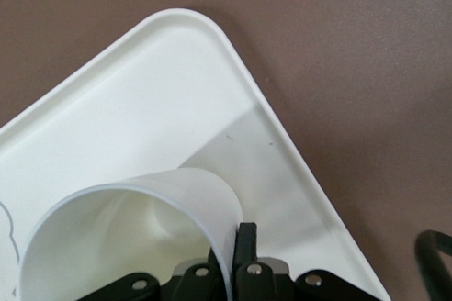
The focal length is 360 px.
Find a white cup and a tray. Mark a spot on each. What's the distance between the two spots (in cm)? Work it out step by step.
White cup: pixel (148, 223), depth ~ 19.8 cm
Tray: pixel (168, 99), depth ~ 20.5 cm
Difference in the image plane ~ 7.0 cm
Depth difference = 20.5 - 19.8 = 0.7 cm
Total distance = sqrt(difference in the image plane**2 + depth difference**2) = sqrt(7.0**2 + 0.7**2) = 7.0 cm
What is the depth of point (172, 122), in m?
0.205
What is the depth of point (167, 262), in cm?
19.4
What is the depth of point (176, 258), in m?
0.198
